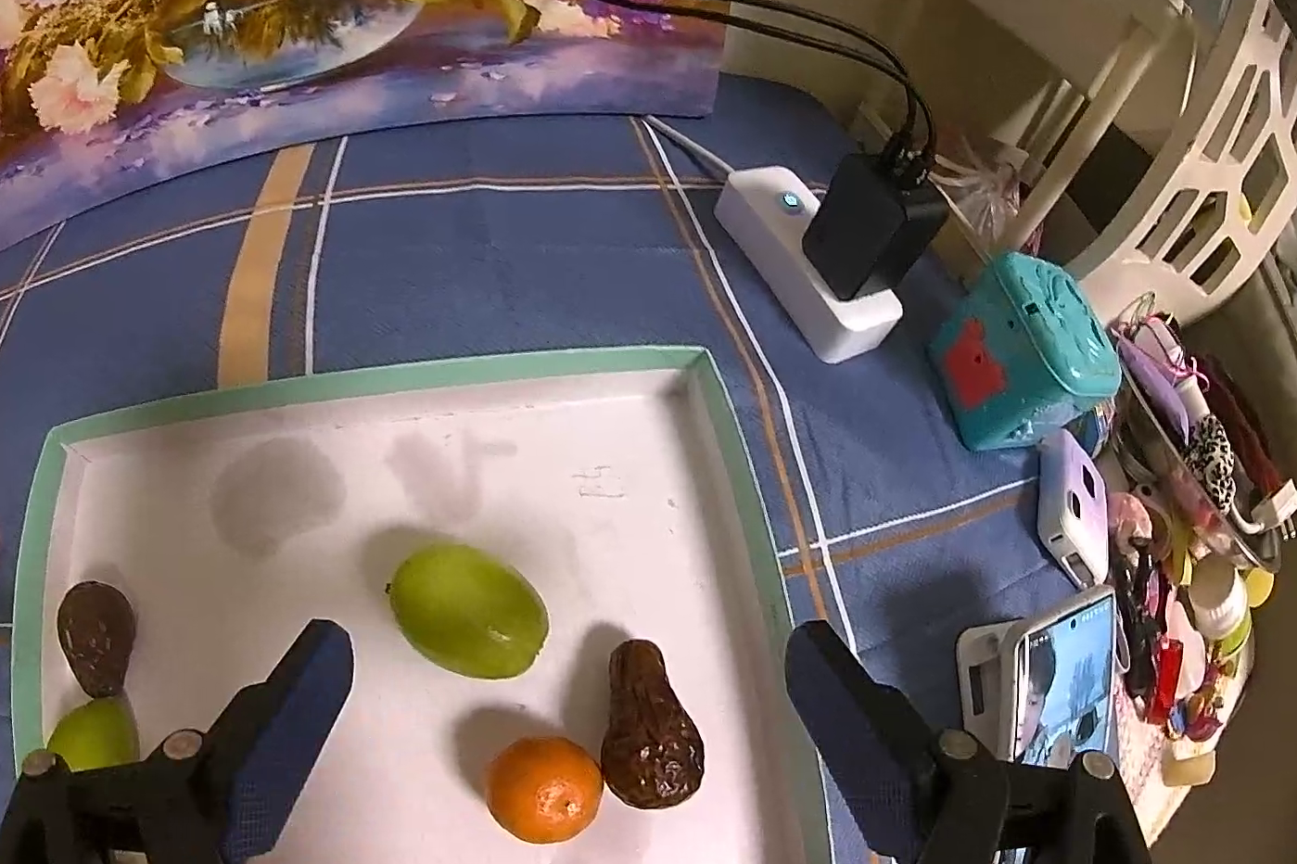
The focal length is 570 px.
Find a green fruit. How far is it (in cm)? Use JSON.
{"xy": [462, 608], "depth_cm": 15.8}
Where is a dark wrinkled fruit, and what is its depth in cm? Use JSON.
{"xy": [652, 758], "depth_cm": 14.8}
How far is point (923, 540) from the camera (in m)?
0.218
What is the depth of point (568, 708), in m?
0.180
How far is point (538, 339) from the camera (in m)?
0.239
